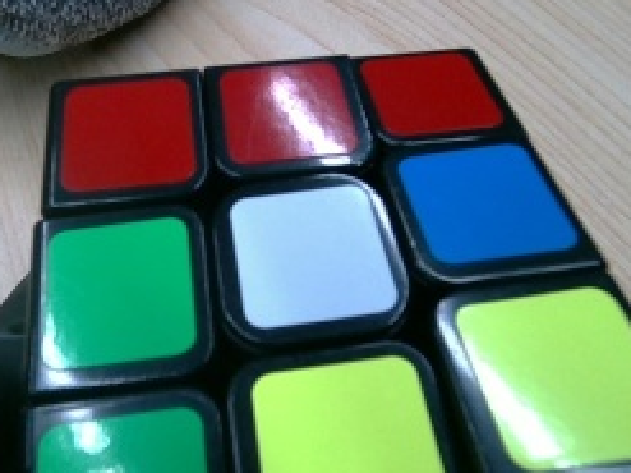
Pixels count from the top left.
Question: Depth check: is pixel <514, 6> in front of pixel <44, 88> from the camera's point of view?
[a] Yes
[b] No
Answer: b

Question: Please report the distance between the lens and pixel <553, 26>.
[a] 168 mm
[b] 97 mm
[c] 57 mm
Answer: a

Question: What is the depth value of pixel <573, 72>?
[a] 492 mm
[b] 158 mm
[c] 279 mm
Answer: b

Question: How far does pixel <213, 54> lie from the point of view of this shot?
[a] 301 mm
[b] 150 mm
Answer: b

Question: Say how far pixel <553, 26> is from pixel <213, 54>.
[a] 97 mm
[b] 139 mm
[c] 69 mm
Answer: a

Question: Camera distance of pixel <588, 100>?
[a] 363 mm
[b] 154 mm
[c] 236 mm
Answer: b

Question: Give me the depth of pixel <530, 31>.
[a] 111 mm
[b] 166 mm
[c] 247 mm
Answer: b

